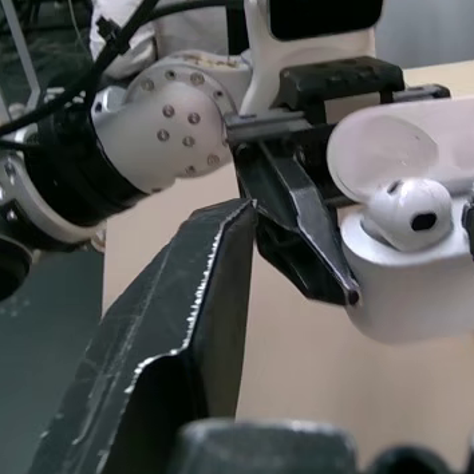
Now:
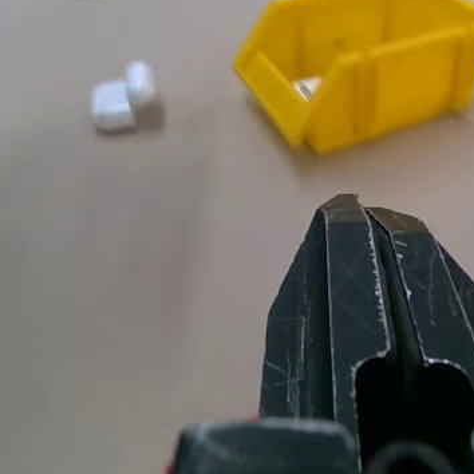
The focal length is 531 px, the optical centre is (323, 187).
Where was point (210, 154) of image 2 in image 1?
hidden
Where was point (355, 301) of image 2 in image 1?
on the gripper
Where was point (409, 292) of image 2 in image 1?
on the gripper
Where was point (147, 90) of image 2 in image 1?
hidden
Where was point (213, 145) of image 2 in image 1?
hidden
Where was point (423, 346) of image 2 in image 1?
on the gripper
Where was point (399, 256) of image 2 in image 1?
on the gripper
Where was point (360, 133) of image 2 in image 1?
out of view
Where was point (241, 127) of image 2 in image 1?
hidden
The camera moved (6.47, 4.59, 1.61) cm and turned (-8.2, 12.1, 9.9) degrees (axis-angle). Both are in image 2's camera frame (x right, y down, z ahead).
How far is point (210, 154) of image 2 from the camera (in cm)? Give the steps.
Same point in image 1: hidden, so can't triangulate
Depth by eye ≈ 37.7 cm
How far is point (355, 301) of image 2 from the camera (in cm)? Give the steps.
Same point in image 1: it moves with the camera, so can't triangulate
Depth by eye ≈ 6.4 cm
